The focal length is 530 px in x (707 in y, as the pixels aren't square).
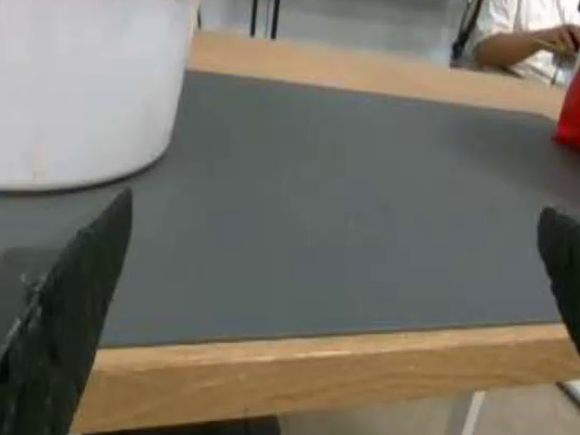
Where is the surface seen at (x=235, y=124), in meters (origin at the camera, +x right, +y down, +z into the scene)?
(-0.047, -0.062, 0.467)

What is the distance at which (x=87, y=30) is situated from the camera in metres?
0.270

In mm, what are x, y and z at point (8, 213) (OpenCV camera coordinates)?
(-150, -2, 279)

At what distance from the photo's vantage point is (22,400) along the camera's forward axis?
0.087 m

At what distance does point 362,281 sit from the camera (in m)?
0.287

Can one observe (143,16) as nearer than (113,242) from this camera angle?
No

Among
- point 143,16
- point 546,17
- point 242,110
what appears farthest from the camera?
point 546,17

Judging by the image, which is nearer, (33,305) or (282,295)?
(33,305)

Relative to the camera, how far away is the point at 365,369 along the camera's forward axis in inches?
9.34

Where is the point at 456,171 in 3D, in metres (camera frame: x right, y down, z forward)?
(0.150, -0.030, 0.472)

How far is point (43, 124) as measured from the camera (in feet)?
0.932

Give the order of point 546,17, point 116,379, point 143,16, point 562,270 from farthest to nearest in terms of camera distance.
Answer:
point 546,17 > point 143,16 > point 116,379 > point 562,270

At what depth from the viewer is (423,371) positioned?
0.250 meters

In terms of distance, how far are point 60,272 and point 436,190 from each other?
1.197 ft

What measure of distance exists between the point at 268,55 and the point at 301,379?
576 millimetres

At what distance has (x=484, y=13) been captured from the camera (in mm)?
2067

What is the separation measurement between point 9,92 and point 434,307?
23.7cm

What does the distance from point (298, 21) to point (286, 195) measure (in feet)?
9.127

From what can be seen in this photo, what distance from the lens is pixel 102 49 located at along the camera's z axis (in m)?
0.278

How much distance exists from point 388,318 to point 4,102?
0.214m

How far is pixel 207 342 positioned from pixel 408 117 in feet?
1.426

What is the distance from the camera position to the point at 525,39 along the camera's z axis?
6.178 ft

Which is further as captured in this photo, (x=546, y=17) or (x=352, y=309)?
(x=546, y=17)
